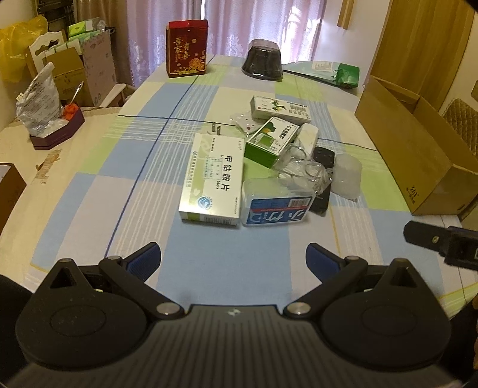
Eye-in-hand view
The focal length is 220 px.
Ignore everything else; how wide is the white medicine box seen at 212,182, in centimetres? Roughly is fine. about 7 centimetres
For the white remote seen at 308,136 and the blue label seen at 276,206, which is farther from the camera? the white remote
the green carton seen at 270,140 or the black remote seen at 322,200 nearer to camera the black remote
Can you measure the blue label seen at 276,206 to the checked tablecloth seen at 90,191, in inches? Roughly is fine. about 10 inches
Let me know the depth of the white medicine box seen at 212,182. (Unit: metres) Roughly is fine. about 0.26 metres
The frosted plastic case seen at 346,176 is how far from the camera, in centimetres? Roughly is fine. about 36 centimetres
